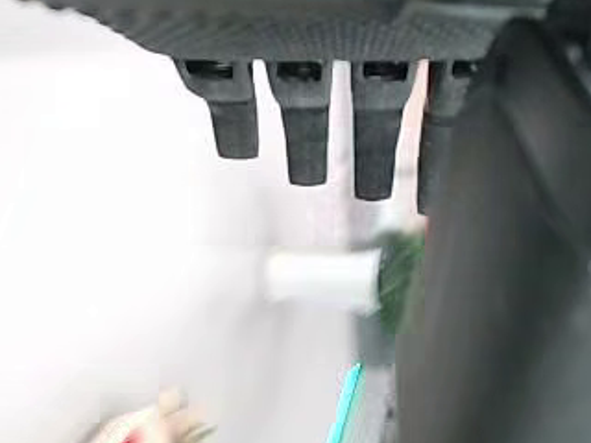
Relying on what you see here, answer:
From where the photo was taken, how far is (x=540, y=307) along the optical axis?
5.0cm

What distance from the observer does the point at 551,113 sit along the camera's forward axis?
0.05 meters

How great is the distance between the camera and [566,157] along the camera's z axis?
0.05 metres

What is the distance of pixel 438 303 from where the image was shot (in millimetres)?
63

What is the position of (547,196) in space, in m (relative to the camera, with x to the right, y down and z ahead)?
(0.023, -0.002, 0.049)

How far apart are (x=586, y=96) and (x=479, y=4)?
0.050 ft

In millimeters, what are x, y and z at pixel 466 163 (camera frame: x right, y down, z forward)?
(19, -7, 62)

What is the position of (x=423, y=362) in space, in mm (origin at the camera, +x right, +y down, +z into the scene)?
(16, 17, 66)

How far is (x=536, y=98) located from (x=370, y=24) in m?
0.02

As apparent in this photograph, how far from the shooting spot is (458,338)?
59 millimetres

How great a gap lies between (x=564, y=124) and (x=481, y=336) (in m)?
0.02

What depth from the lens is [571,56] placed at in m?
0.05

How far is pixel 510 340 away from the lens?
53 mm

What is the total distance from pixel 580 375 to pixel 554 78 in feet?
0.09

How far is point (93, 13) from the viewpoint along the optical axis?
68 millimetres

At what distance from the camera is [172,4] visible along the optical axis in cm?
6.2
